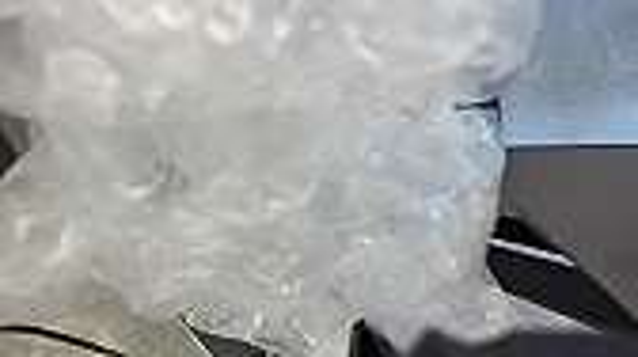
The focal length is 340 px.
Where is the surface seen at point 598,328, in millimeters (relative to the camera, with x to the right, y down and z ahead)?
(185, 99, 228)

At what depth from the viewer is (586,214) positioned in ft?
0.766

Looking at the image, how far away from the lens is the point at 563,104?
34.72 inches

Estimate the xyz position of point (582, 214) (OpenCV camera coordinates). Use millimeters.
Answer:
(180, 25, 235)

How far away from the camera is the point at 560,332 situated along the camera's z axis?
0.057 meters

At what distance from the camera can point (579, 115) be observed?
0.881 meters

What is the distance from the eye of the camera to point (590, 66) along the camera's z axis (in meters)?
0.843

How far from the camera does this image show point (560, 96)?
87.9cm

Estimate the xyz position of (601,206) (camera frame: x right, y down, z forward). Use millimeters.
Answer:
(190, 19, 231)

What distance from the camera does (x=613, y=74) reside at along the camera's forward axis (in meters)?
0.839

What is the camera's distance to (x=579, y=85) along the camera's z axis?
0.860 metres

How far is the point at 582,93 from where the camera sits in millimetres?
864

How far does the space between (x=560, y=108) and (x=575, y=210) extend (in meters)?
0.814
